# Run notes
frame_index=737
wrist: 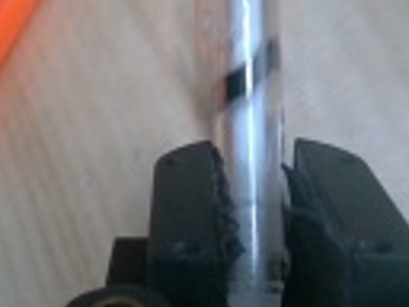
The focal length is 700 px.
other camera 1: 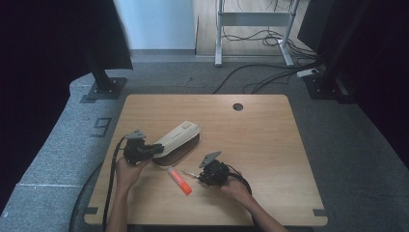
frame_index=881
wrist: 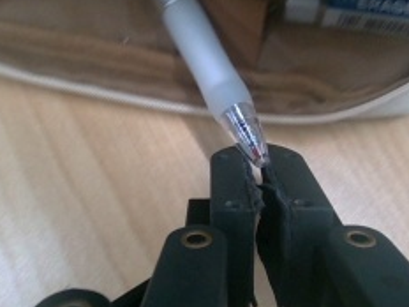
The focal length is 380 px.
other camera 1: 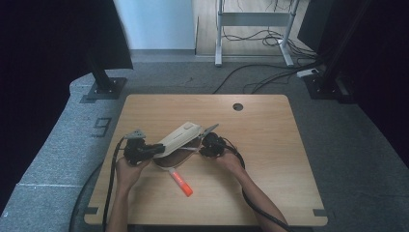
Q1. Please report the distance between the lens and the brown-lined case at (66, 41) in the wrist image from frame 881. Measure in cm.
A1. The brown-lined case at (66, 41) in the wrist image from frame 881 sits 13.3 cm from the camera.

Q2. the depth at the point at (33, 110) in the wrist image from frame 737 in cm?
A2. The photo places the point at (33, 110) in the wrist image from frame 737 at a depth of 12.4 cm.

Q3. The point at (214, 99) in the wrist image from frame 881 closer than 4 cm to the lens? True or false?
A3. false

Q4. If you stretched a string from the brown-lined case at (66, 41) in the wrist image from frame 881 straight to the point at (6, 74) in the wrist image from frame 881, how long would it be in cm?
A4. The vector from the brown-lined case at (66, 41) in the wrist image from frame 881 to the point at (6, 74) in the wrist image from frame 881 has a length of 2.7 cm.

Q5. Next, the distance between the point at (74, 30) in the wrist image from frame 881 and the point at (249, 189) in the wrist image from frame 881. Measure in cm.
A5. Taking depth into account, the point at (74, 30) in the wrist image from frame 881 and the point at (249, 189) in the wrist image from frame 881 are 9.0 cm apart.

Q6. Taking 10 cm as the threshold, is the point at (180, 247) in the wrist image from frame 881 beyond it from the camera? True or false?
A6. false

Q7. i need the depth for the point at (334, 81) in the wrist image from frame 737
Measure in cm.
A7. The camera is separated from the point at (334, 81) in the wrist image from frame 737 by 12.3 cm.

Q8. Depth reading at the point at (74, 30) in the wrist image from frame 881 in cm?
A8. The point at (74, 30) in the wrist image from frame 881 appears at a camera distance of 13.4 cm.

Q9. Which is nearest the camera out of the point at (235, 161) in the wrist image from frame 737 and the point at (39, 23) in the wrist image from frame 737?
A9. The point at (235, 161) in the wrist image from frame 737 and the point at (39, 23) in the wrist image from frame 737 differ in depth, and the closer of them is the point at (235, 161) in the wrist image from frame 737.

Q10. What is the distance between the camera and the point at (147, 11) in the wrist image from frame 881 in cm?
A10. Measured from the camera, the point at (147, 11) in the wrist image from frame 881 is 13.2 cm away.

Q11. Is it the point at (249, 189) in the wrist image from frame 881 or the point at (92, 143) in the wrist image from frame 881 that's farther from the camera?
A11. As for the point at (249, 189) in the wrist image from frame 881 and the point at (92, 143) in the wrist image from frame 881, the farther away is the point at (92, 143) in the wrist image from frame 881.

